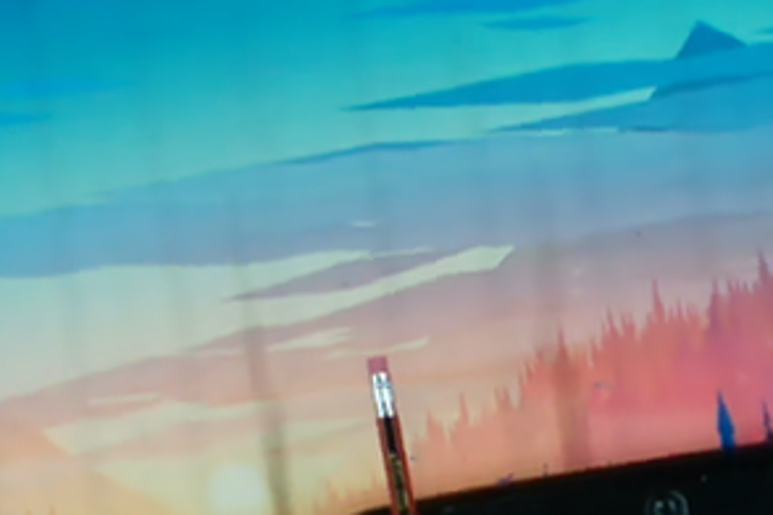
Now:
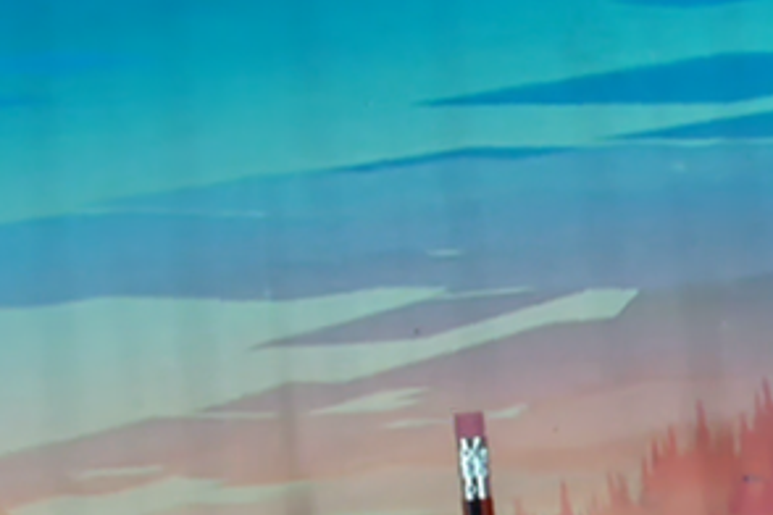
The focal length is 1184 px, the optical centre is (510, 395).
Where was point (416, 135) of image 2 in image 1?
[339, 133]
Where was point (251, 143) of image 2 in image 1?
[212, 144]
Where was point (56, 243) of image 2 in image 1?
[66, 226]
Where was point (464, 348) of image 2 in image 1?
[382, 295]
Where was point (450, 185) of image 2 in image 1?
[367, 171]
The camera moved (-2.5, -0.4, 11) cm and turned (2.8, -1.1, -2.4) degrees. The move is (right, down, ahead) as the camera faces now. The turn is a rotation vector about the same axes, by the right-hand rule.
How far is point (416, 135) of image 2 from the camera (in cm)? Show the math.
In image 1: (339, 133)
Lens distortion: small
Corrected for the turn = (339, 133) rotated by (-2.8, 1.1, 2.4) degrees = (373, 187)
Shift in y = 187 - 135 = 52 px
Pixels from centre = 187 - 395 = -208 px
Depth = (focal length * move down - pixels from centre * move ahead) / shift = (1184 * (-0.4) - (-208) * 11) / 52 = (-473.6 - (-2288)) / 52 = 1814.4 / 52 = 34.9 cm
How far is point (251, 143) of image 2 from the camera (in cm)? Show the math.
In image 1: (212, 144)
Lens distortion: small
Corrected for the turn = (212, 144) rotated by (-2.8, 1.1, 2.4) degrees = (248, 193)
Shift in y = 193 - 143 = 50 px
Pixels from centre = 193 - 395 = -202 px
Depth = (focal length * move down - pixels from centre * move ahead) / shift = (1184 * (-0.4) - (-202) * 11) / 50 = (-473.6 - (-2222)) / 50 = 1748.4 / 50 = 35.0 cm
